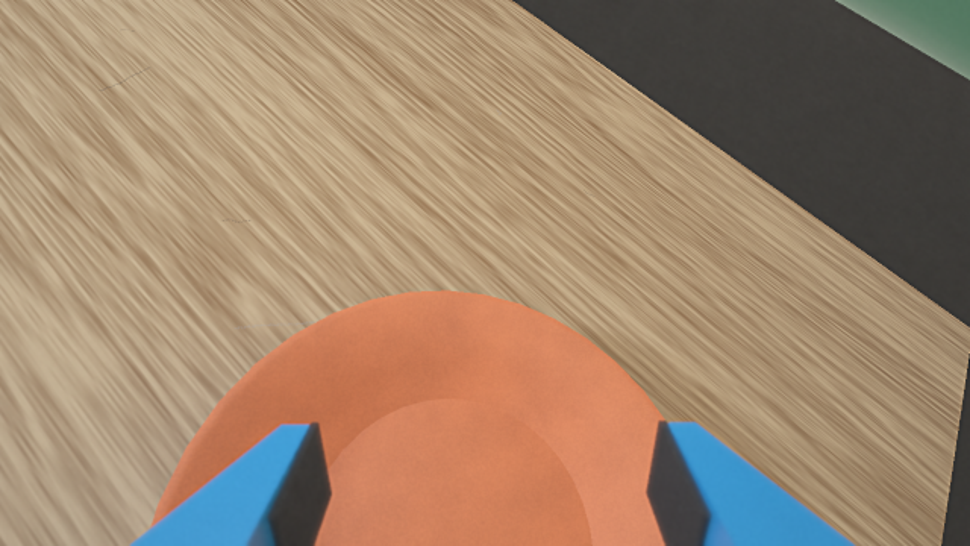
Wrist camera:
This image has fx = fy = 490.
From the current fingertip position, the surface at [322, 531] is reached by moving 5.5 centimeters left, 7.7 centimeters down and 4.4 centimeters forward.
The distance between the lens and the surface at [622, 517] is 18.6 centimeters.
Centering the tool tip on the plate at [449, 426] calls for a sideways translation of 1.5 centimeters left.
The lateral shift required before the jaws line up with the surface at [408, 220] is 4.0 centimeters left.
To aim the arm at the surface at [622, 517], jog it 5.1 centimeters right and 9.3 centimeters down.
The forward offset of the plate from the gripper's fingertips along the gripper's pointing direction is 8.3 centimeters.
